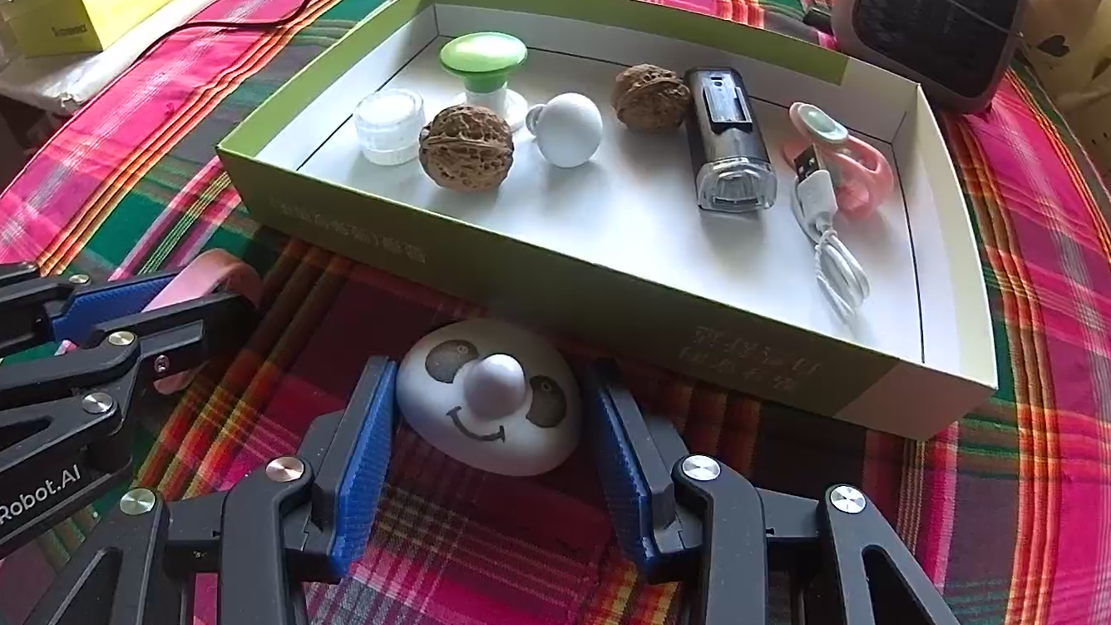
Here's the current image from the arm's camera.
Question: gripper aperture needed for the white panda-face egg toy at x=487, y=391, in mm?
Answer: ~44 millimetres

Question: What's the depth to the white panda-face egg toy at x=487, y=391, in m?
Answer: ~0.105 metres

